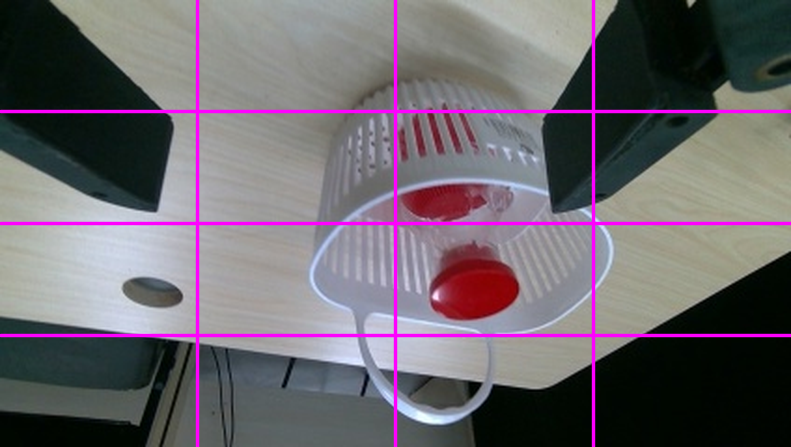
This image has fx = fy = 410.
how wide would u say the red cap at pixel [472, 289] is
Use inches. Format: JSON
{"value_in": 1.6}
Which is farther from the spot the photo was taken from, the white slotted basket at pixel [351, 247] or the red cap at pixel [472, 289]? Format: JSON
{"value": "white slotted basket"}
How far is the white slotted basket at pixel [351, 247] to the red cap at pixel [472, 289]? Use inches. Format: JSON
{"value_in": 3.5}
